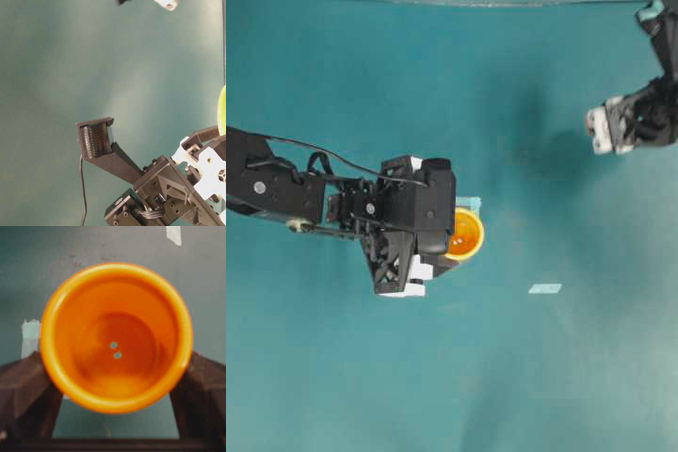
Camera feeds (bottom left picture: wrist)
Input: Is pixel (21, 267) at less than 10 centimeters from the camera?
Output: no
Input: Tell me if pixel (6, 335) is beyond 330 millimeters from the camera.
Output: no
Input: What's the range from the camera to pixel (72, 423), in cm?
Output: 21.9
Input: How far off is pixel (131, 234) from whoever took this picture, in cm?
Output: 24.8
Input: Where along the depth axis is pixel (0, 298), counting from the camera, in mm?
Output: 236
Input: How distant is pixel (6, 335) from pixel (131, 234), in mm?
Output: 130
